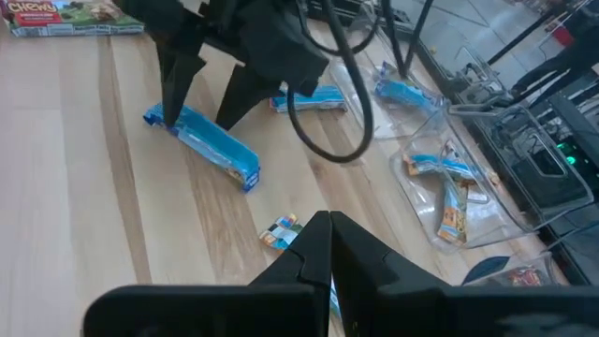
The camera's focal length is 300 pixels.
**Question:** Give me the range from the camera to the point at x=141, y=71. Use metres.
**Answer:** I'd say 0.305 metres.

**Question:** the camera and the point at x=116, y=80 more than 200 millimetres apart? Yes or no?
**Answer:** yes

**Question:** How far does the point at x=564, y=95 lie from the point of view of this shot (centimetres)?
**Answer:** It's about 280.3 centimetres away.

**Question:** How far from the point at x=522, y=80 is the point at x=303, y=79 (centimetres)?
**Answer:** Somewhere around 370.0 centimetres.

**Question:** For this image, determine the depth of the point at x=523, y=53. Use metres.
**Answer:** The depth is 3.062 metres.

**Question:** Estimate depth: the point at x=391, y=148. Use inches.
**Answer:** Estimated at 17.3 inches.

